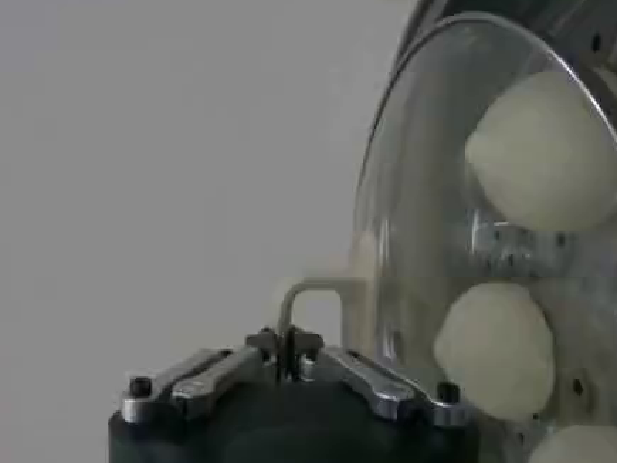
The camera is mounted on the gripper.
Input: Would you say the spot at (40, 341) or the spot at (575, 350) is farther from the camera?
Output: In terms of distance to the camera, between the spot at (40, 341) and the spot at (575, 350) the larger belongs to the spot at (40, 341).
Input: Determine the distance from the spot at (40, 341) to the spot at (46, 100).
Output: The vector from the spot at (40, 341) to the spot at (46, 100) has a length of 10.1 inches.
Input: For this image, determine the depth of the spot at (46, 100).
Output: The spot at (46, 100) has a depth from the camera of 18.5 inches.
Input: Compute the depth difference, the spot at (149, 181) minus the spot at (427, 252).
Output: Seen from the camera, the spot at (149, 181) lies further off than the spot at (427, 252) by about 5.9 inches.
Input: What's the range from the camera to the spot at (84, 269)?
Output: The depth of the spot at (84, 269) is 18.6 inches.
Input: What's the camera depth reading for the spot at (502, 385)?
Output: In this image, the depth of the spot at (502, 385) is roughly 9.9 inches.
